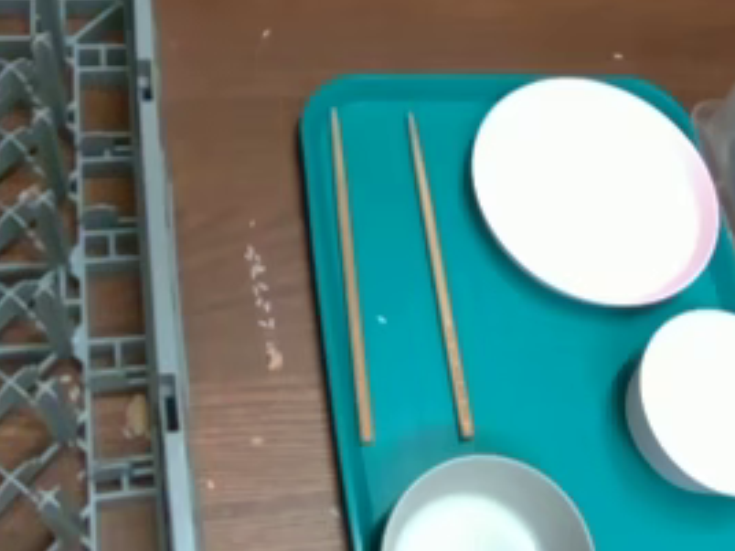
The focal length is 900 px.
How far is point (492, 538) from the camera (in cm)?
52.3
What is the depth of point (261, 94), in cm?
63.2
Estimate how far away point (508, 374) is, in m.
0.58
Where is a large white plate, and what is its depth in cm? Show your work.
Location: (588, 171)
Endpoints: (478, 134), (711, 250)
Span in the image = √((711 − 478)² + (250 − 134)²) = 260 px
Physical span ≈ 18.5 cm
Depth = focal length × physical span ÷ span in the image = 900 × 18.5 ÷ 260 = 64.0 cm
